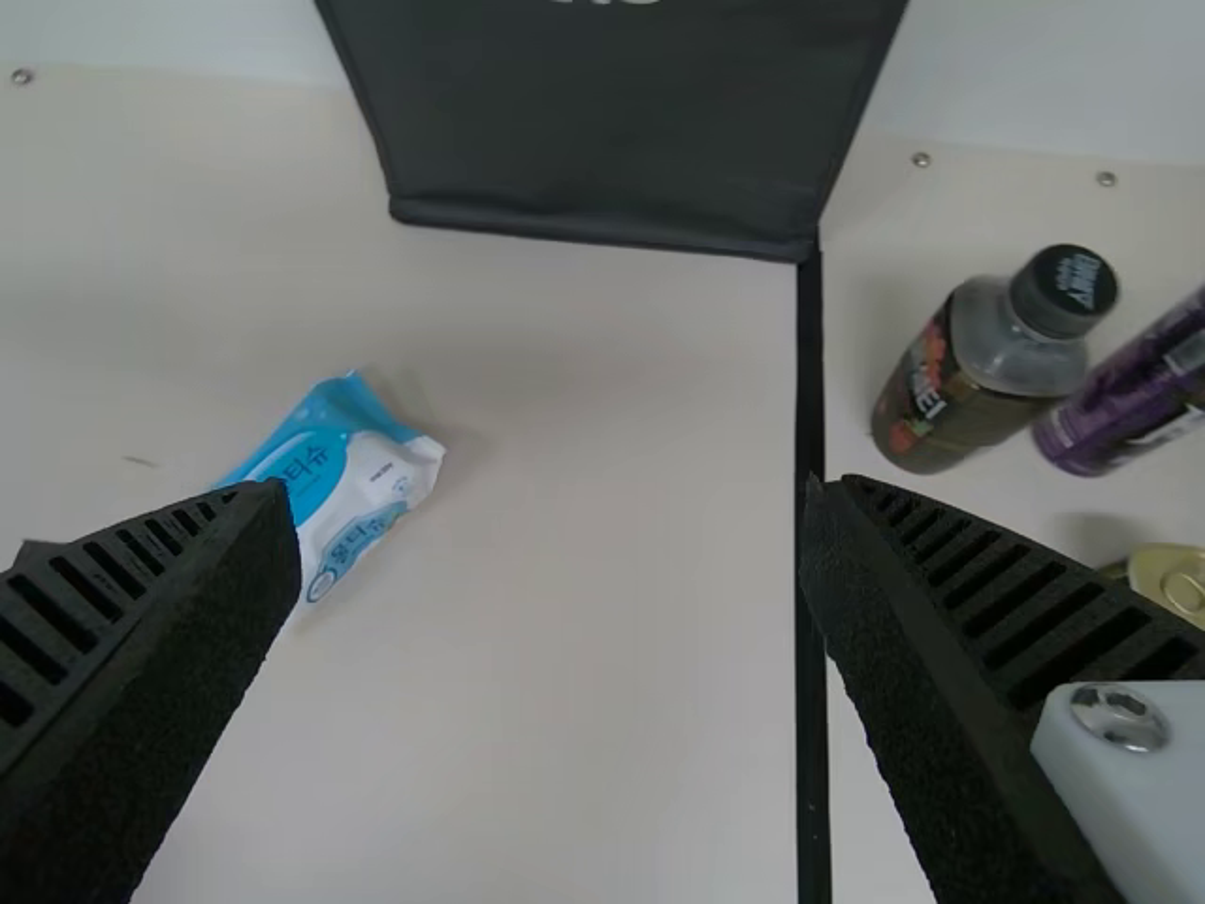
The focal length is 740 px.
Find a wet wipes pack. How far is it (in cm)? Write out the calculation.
Pixel: (353, 466)
Endpoints: (278, 429), (383, 534)
Size in the image = √((383 − 278)² + (534 − 429)²) = 148 px
Real size ≈ 8.2 cm
Depth = focal length × real size ÷ size in the image = 740 × 8.2 ÷ 148 = 41.0 cm
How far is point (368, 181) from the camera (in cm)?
54.3
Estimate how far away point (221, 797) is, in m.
0.384
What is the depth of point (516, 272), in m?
0.515
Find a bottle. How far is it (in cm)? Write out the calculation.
Pixel: (998, 356)
Endpoints: (948, 295), (1037, 415)
Size in the image = √((1037 − 948)² + (415 − 295)²) = 149 px
Real size ≈ 7.4 cm
Depth = focal length × real size ÷ size in the image = 740 × 7.4 ÷ 149 = 36.8 cm
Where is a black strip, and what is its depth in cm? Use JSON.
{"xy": [810, 396], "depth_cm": 48.4}
